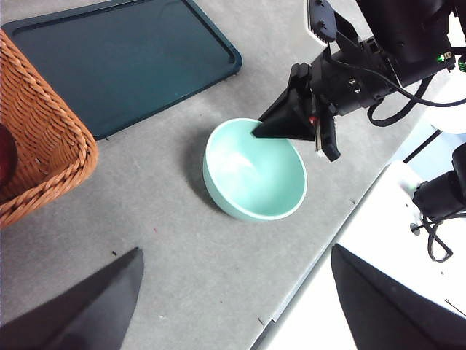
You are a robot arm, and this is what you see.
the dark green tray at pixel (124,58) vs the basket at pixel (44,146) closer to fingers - The basket.
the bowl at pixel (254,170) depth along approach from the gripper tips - 29 cm.
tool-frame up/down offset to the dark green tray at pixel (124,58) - Up: 6 cm.
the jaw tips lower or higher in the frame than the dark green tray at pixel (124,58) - Lower.
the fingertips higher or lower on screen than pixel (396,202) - Lower.
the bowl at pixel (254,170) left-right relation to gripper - Right.
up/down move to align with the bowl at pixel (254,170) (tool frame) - Down: 7 cm.
